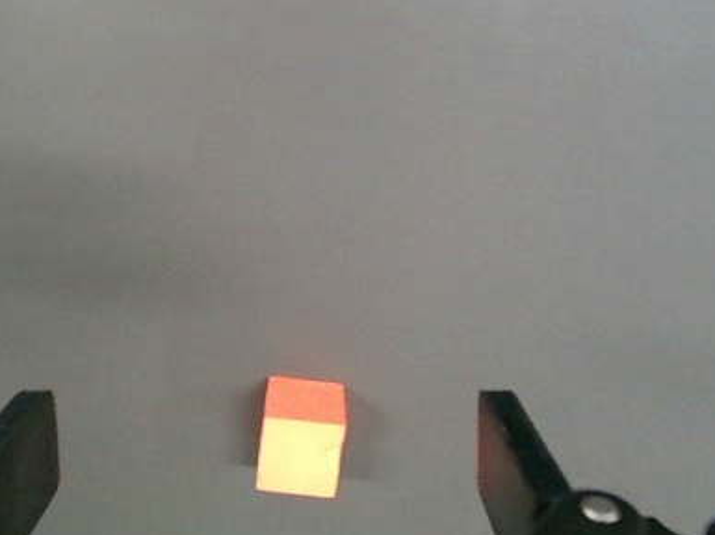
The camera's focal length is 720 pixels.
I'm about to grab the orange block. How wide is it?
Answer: 2 inches
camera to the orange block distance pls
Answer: 21 inches
